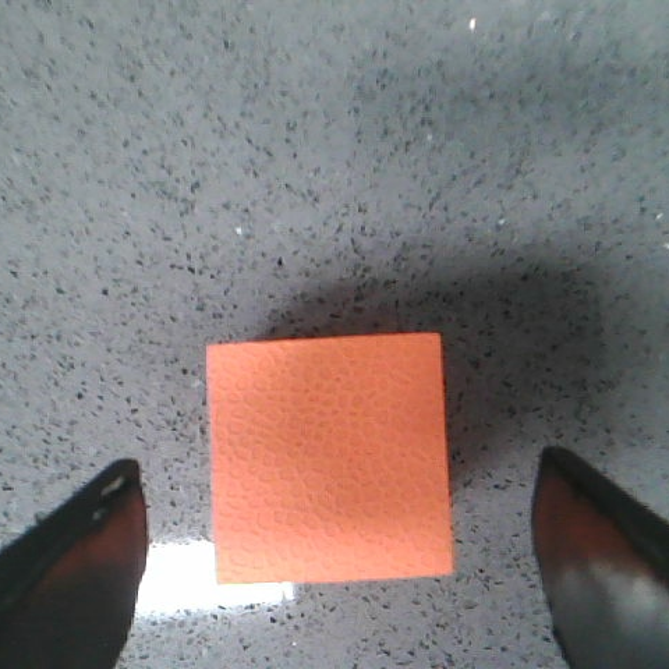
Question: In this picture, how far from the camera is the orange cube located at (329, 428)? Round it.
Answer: 17 cm.

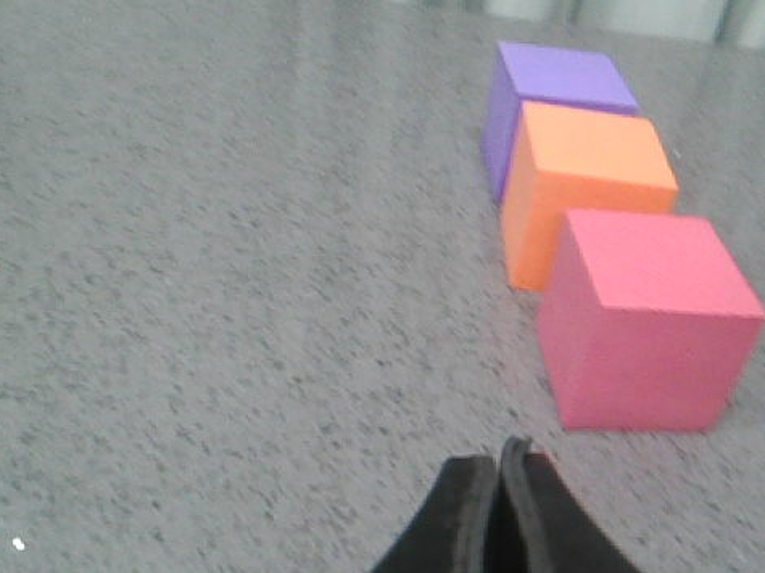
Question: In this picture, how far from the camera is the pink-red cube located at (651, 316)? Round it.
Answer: 26 cm.

